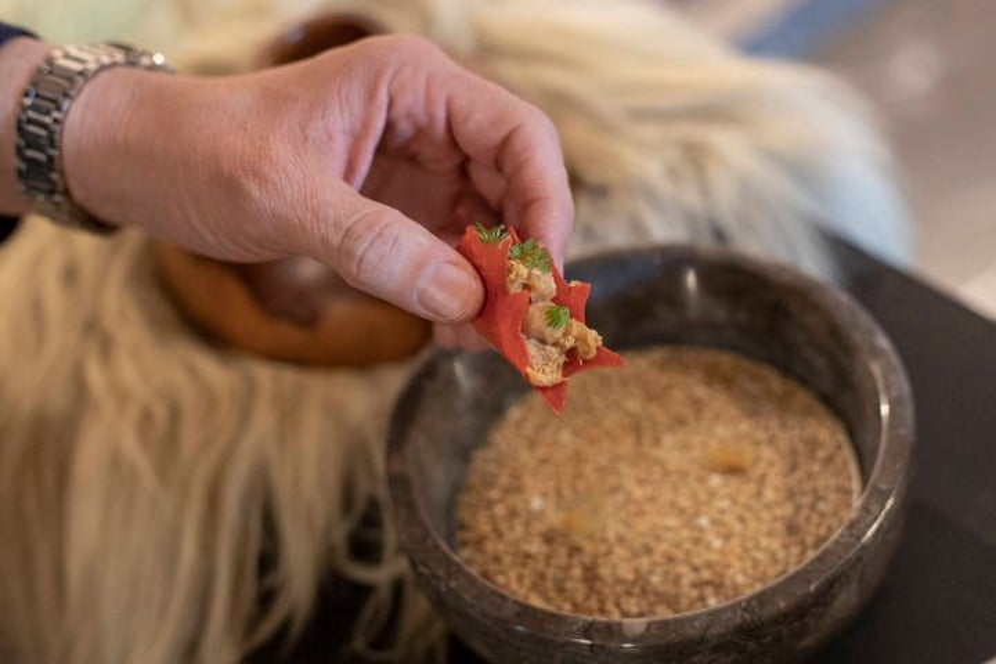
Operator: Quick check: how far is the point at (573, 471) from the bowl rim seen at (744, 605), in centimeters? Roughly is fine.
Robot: 11 centimeters
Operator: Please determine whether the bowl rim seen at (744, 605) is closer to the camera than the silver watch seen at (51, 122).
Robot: yes
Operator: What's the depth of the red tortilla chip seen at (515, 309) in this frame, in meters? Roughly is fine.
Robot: 0.51 meters
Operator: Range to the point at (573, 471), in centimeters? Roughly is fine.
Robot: 62 centimeters
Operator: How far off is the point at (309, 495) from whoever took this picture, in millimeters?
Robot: 668 millimeters
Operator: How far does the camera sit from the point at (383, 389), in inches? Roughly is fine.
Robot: 28 inches
